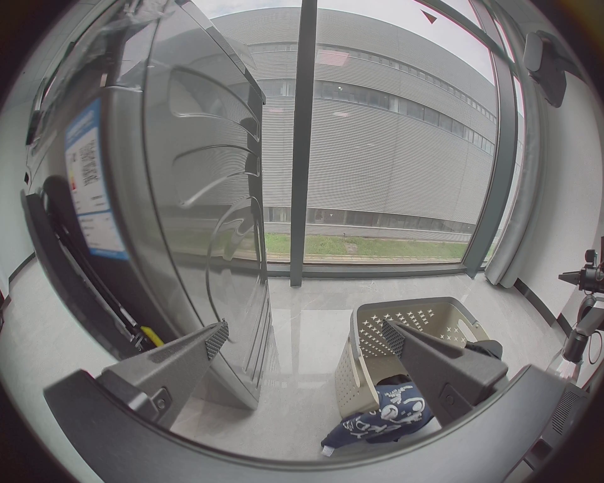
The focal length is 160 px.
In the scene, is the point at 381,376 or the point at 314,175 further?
the point at 314,175

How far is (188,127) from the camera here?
0.114m

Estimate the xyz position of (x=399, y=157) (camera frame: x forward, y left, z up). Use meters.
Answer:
(0.754, -0.538, 0.459)

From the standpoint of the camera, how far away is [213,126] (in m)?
0.156

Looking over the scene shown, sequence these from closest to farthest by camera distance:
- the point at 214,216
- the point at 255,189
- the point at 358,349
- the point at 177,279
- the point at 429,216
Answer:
the point at 177,279, the point at 214,216, the point at 358,349, the point at 255,189, the point at 429,216

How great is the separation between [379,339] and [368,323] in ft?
0.406

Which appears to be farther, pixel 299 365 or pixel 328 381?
pixel 299 365

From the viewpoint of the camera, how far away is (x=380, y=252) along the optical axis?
1030 mm

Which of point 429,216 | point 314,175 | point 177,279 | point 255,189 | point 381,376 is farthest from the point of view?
point 429,216

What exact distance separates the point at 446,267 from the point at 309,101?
147.1 centimetres

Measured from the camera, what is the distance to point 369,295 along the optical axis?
0.877 metres

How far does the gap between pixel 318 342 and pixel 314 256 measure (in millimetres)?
531

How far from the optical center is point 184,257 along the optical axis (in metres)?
0.136

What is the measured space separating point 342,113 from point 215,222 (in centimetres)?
82.3

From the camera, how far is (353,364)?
0.956 ft

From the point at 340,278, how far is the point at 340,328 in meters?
0.365

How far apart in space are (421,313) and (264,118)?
997mm

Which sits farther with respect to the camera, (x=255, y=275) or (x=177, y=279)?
(x=255, y=275)

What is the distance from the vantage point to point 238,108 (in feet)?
0.694

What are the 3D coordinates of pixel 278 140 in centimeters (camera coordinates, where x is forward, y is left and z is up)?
(69.5, 10.8, 47.6)

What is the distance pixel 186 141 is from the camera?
118mm

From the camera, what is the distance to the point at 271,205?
856 millimetres

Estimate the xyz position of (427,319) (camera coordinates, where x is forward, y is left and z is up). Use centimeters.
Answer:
(42.1, -41.3, -25.9)
